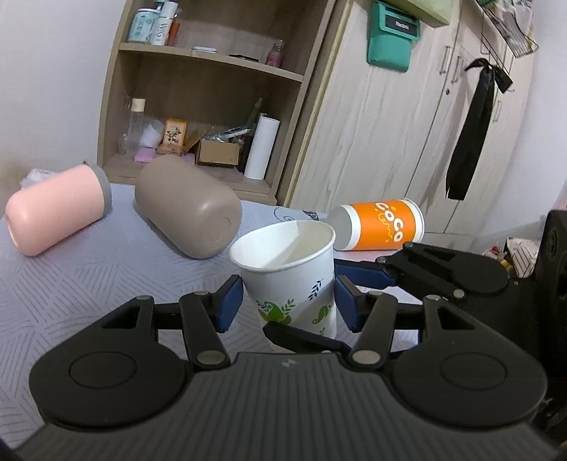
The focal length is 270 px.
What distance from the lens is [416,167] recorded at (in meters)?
0.734

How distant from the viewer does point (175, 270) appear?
213 mm

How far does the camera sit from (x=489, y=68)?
515mm

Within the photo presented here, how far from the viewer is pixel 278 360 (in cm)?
5.9

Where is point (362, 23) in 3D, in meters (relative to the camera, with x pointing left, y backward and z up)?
(-0.178, -0.478, 0.457)

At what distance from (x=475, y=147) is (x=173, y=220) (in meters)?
0.804

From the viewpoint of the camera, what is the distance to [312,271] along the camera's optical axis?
0.124 meters

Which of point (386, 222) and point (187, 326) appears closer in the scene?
point (187, 326)

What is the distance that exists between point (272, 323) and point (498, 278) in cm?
14.0

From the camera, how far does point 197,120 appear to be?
2.620 feet

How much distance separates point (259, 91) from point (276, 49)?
0.156 meters

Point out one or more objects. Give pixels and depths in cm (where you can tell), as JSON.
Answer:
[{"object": "teal bag", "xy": [391, 32], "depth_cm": 46.4}, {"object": "bench", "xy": [88, 283], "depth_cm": 15.8}, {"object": "white paper cup", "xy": [291, 277], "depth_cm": 12.1}, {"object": "orange cup", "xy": [379, 223], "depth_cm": 32.5}, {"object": "pink tumbler", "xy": [57, 212]}, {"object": "taupe tumbler", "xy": [191, 209], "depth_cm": 20.4}]

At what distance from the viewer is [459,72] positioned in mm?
604

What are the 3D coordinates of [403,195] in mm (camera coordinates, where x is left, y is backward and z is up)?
(-369, -775, 69)

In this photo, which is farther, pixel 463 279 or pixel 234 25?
pixel 234 25

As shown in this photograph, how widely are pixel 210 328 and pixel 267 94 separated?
0.849 metres

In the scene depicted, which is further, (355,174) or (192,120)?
(192,120)

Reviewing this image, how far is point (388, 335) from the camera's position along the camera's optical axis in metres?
0.068
